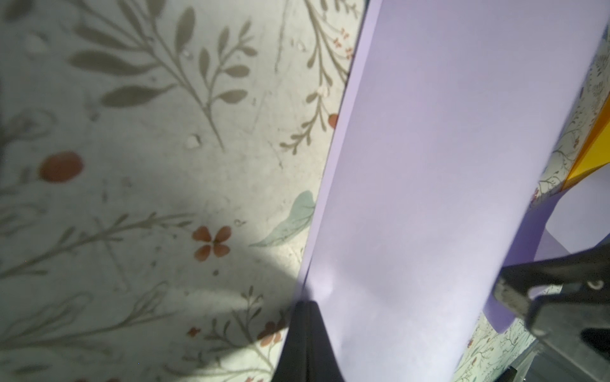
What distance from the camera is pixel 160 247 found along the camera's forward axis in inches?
2.42

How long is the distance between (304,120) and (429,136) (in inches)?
1.83

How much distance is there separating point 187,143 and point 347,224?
0.064 metres

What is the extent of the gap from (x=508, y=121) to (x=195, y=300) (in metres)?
0.117

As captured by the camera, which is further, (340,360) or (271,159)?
(340,360)

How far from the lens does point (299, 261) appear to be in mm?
87

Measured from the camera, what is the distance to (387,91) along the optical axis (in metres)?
0.078

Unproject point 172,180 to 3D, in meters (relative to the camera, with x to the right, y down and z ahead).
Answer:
(-0.036, -0.002, 0.059)

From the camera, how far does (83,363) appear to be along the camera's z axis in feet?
0.198

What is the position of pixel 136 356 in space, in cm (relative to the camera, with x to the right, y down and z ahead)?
(-5.2, 4.9, 6.6)

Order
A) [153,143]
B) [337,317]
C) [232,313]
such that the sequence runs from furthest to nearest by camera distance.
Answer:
[337,317] > [232,313] > [153,143]

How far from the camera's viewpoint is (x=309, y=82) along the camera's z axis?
6.9cm

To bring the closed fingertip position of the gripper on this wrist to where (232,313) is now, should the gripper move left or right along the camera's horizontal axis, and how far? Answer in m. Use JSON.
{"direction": "left", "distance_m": 0.026}

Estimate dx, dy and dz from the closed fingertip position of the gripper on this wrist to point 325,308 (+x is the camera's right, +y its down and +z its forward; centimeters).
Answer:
(1.0, 0.0, 0.3)

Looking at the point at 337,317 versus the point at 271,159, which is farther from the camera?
the point at 337,317

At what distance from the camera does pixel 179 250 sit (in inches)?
2.52

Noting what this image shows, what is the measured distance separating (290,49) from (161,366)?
10.4cm

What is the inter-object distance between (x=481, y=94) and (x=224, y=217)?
0.092 metres

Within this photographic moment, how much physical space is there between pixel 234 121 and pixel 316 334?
71 mm

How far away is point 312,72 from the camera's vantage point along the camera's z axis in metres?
0.069

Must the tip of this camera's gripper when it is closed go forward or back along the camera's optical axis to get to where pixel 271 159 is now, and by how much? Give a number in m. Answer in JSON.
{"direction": "back", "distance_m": 0.025}

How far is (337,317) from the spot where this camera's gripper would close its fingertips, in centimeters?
1.8

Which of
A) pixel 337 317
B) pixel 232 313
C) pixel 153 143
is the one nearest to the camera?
pixel 153 143

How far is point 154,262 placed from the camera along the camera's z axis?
0.202ft

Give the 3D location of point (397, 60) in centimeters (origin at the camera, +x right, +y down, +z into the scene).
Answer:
(3.3, -4.3, 7.6)

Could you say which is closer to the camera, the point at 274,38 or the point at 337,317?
the point at 274,38

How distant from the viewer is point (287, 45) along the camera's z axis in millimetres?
63
